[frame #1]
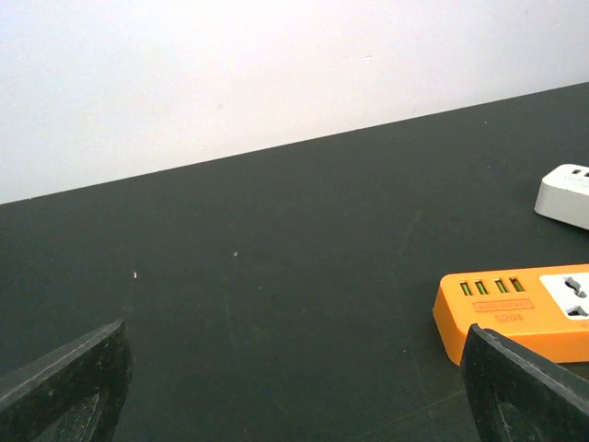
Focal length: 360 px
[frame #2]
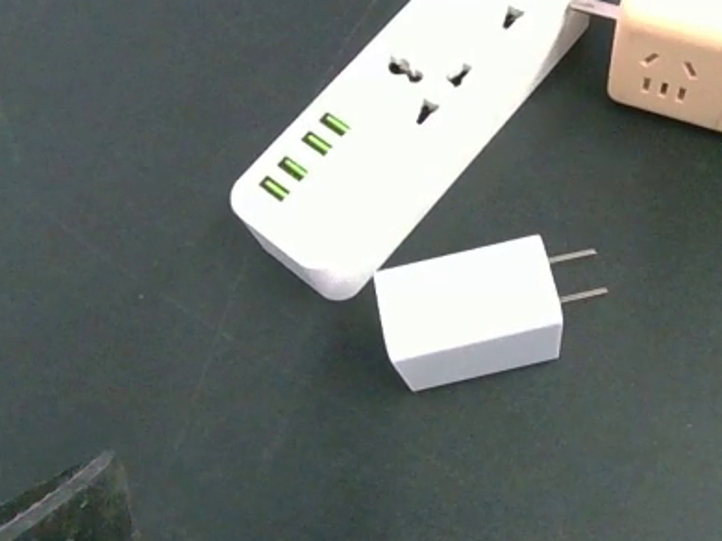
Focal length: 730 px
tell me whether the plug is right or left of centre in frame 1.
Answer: right
